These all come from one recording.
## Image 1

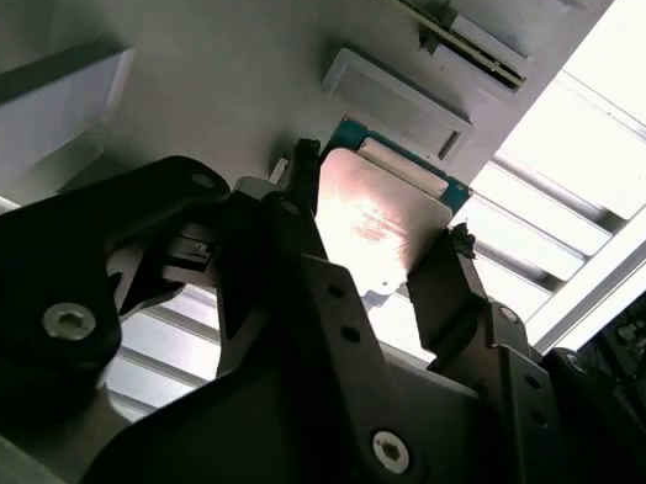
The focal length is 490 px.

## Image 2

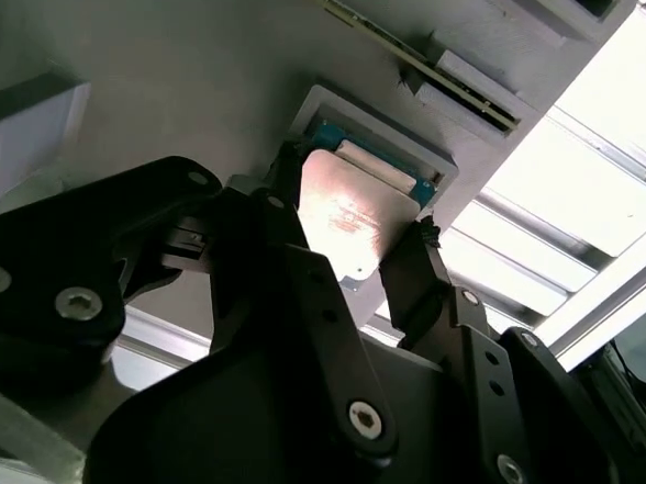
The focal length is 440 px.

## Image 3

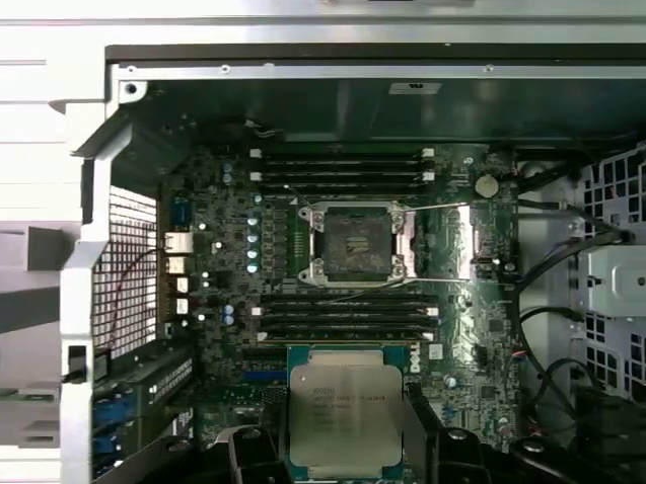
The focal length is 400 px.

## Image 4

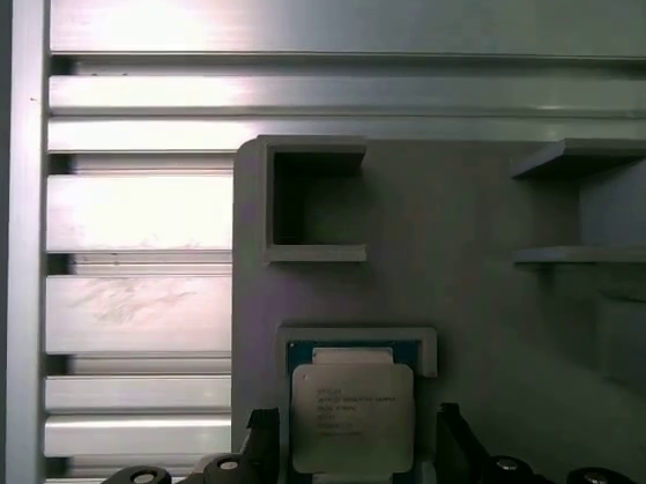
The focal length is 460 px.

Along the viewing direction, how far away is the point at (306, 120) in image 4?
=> 0.186 m from the camera.
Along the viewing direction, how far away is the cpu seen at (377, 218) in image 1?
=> 0.145 m from the camera.
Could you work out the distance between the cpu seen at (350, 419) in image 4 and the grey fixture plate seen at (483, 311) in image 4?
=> Somewhere around 0.065 m.
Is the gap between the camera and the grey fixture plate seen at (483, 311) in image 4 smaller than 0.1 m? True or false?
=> false
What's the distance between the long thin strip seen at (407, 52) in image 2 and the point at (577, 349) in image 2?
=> Close to 0.177 m.
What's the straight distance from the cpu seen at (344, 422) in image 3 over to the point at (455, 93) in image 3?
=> The distance is about 0.200 m.
